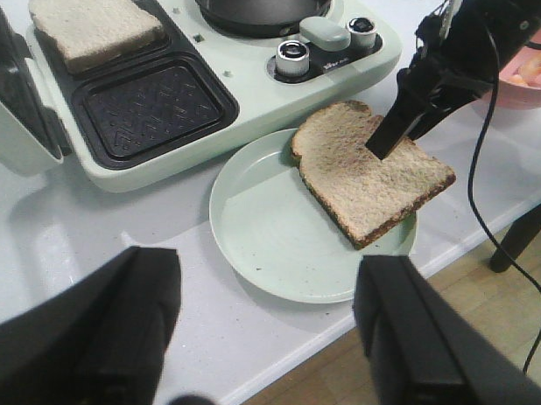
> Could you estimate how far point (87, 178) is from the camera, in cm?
Its depth is about 43.0 centimeters.
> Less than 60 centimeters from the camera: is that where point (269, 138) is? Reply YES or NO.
YES
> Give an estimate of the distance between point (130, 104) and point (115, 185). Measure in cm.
Just about 8.7 centimeters.
